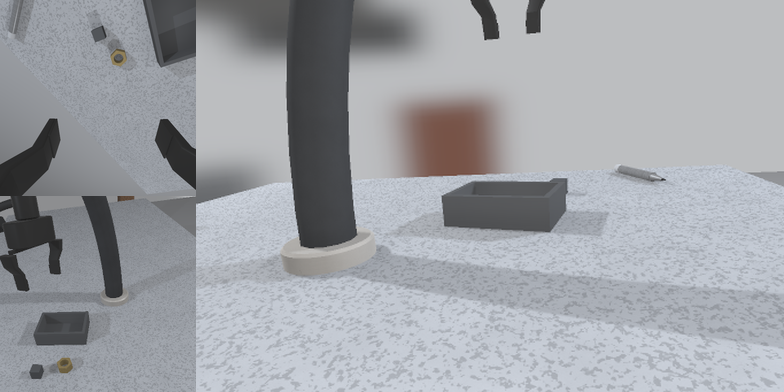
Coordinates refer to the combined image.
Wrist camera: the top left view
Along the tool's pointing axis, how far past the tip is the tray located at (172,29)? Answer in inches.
Close to 8.2 in.
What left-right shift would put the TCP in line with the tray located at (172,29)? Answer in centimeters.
13.7 cm right.
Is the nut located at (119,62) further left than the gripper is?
no
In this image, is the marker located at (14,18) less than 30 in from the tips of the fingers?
yes
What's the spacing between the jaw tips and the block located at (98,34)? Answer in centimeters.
The block located at (98,34) is 22.3 cm away.
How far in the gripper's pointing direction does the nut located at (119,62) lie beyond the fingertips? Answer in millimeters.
Close to 224 mm.
